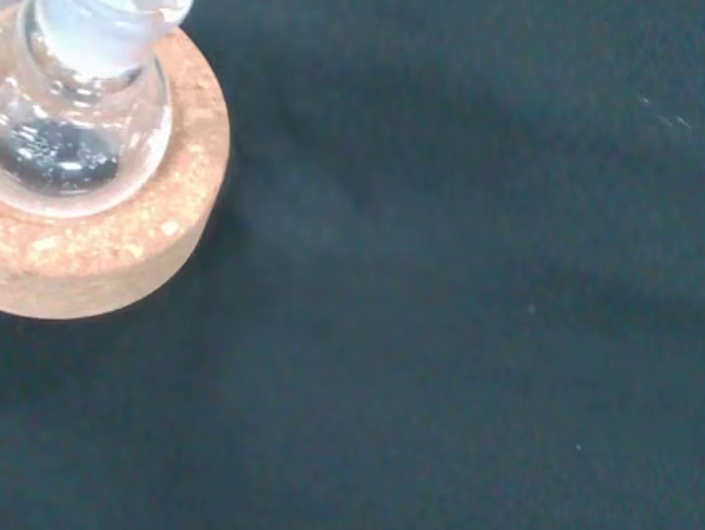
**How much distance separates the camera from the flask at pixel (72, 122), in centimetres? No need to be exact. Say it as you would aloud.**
twenty-two centimetres

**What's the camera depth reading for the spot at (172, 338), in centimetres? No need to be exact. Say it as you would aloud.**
twenty-five centimetres

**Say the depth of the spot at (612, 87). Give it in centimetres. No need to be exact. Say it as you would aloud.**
thirty-two centimetres

